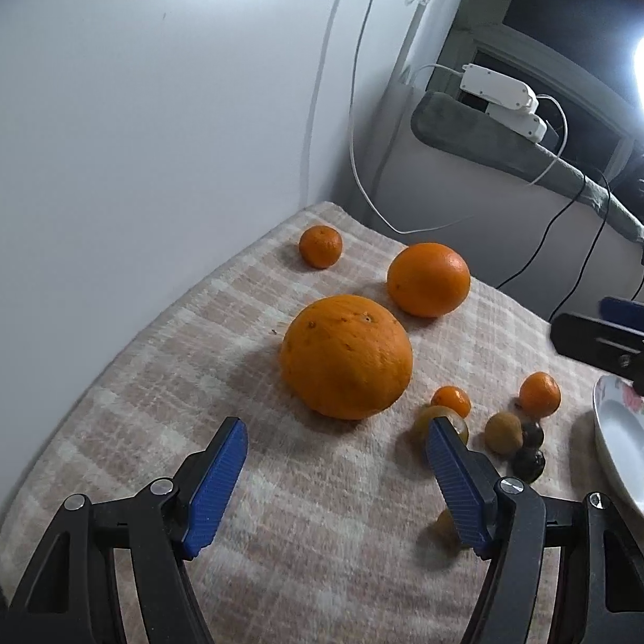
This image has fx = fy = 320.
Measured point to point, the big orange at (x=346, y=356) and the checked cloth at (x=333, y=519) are 3.1 inches apart.
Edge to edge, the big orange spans 2.7 inches.
